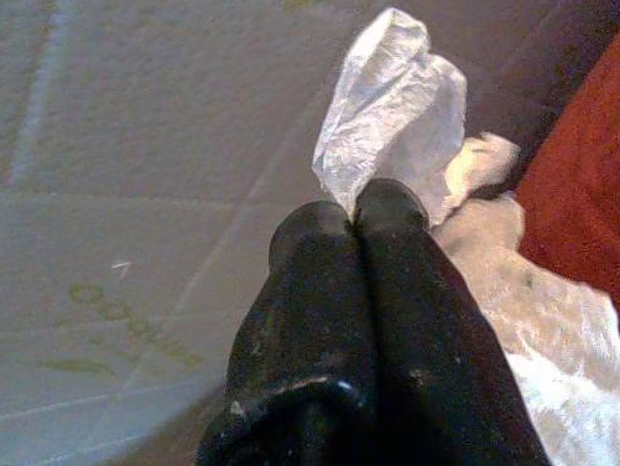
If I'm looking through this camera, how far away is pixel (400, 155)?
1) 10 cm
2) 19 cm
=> 1) 10 cm
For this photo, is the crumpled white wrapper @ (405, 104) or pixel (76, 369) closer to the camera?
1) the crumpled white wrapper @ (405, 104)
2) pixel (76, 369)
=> 1) the crumpled white wrapper @ (405, 104)
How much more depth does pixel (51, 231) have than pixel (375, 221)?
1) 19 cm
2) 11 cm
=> 2) 11 cm
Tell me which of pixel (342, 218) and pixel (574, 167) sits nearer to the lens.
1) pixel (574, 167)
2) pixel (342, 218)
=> 2) pixel (342, 218)
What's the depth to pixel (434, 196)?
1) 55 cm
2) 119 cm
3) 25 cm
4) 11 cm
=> 4) 11 cm
